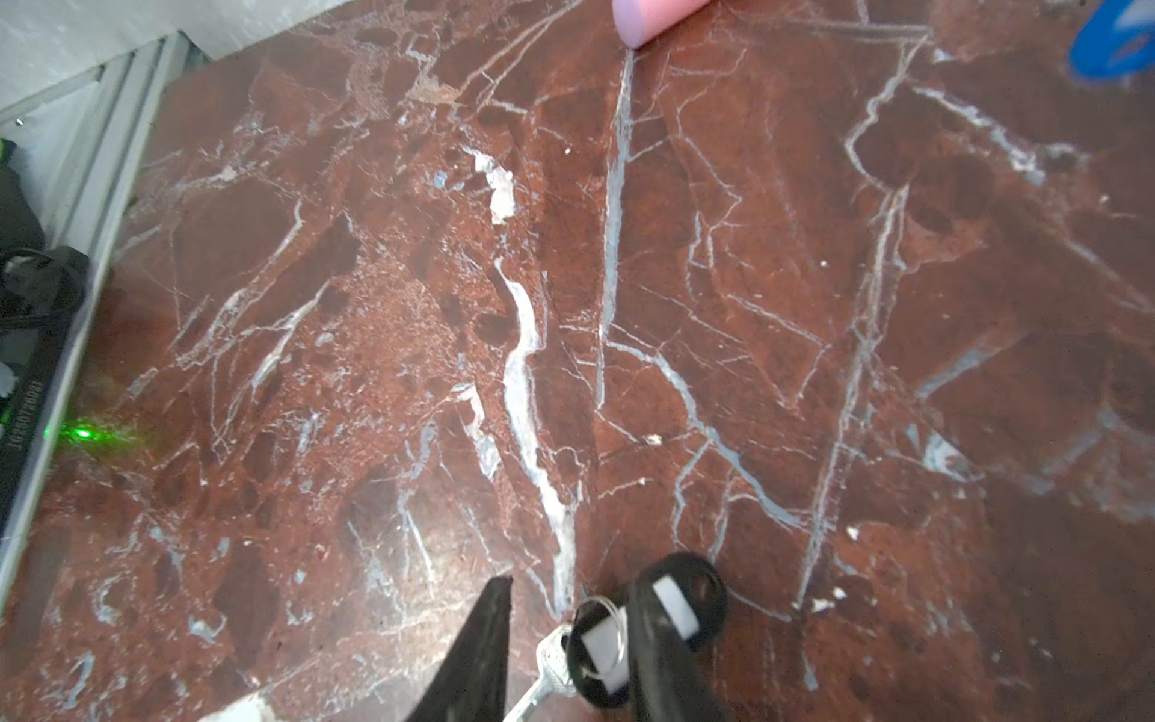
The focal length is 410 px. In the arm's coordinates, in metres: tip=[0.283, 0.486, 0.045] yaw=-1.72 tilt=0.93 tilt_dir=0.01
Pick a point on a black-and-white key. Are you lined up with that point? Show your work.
Black-and-white key: at (596, 644)
Where the gripper would land, going straight down: (581, 590)
Offset right in the image ≈ 0.005 m
Offset up in the image ≈ -0.011 m
Image right, in the arm's axes = (cos(yaw), sin(yaw)) = (cos(-1.72), sin(-1.72)) = (-0.149, -0.989)
Image up, in the arm's axes = (-sin(yaw), cos(yaw)) = (0.989, -0.149)
Move = offset right · image right + offset up · image up = 0.005 · (-0.149, -0.989) + (-0.011) · (0.989, -0.149) = (-0.012, -0.003) m
Target = tip + move = (0.283, 0.486) + (-0.012, -0.003) = (0.271, 0.483) m
Length of the move = √((-0.012)² + (-0.003)²) = 0.012 m
Lined up (within 0.02 m)? 0.012 < 0.02, so yes
